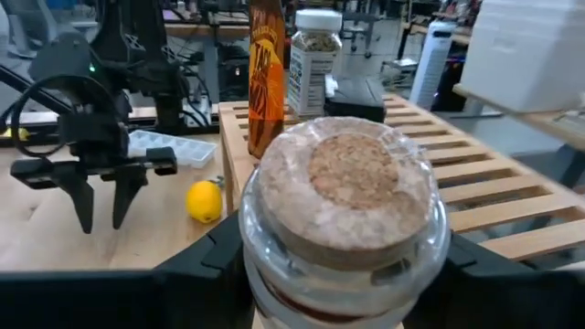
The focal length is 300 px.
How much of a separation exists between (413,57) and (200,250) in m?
4.364

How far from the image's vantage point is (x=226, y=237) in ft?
0.244

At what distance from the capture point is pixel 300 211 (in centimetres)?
5.5

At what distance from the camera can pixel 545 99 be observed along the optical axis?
0.889 m

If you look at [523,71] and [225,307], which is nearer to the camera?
[225,307]

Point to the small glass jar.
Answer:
(345, 206)

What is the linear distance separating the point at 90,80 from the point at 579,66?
1.192m

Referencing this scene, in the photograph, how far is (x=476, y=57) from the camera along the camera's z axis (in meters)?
1.005

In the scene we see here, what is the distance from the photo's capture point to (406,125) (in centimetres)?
33.6

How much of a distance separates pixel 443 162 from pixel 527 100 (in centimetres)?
85.3

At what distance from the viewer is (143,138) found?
58.0 centimetres

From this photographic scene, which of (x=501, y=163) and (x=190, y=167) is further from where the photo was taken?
(x=190, y=167)

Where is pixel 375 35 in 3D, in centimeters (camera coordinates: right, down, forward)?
(135.5, -204.7, 473.5)

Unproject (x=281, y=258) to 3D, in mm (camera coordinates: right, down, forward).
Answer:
(-2, 19, 58)

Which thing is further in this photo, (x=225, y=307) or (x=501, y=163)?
(x=501, y=163)

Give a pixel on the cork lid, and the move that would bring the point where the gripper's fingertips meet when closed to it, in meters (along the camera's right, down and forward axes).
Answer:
(352, 164), offset (0.002, -0.018, -0.048)

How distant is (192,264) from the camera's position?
61 mm

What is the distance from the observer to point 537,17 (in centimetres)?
81.4

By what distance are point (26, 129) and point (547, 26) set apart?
4.225 feet
